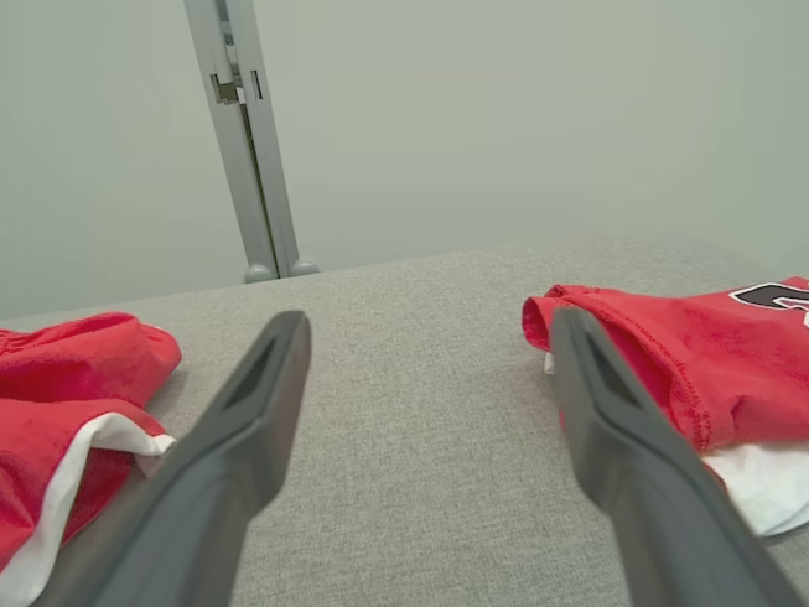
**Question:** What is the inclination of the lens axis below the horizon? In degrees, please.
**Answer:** Roughly 32 degrees

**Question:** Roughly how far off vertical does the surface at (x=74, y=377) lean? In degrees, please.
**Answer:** Roughly 23 degrees

